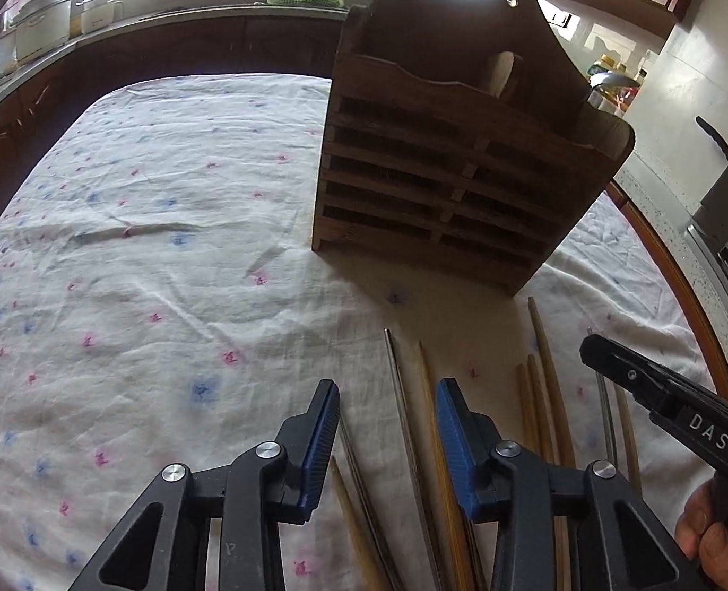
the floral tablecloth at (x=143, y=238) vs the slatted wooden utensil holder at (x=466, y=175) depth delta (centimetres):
3.0
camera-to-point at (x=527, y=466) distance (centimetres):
6.8
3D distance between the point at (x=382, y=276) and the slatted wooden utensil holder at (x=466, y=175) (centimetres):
8.4
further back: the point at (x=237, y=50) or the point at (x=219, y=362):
point at (x=237, y=50)
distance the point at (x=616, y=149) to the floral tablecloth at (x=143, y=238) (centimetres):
29.6
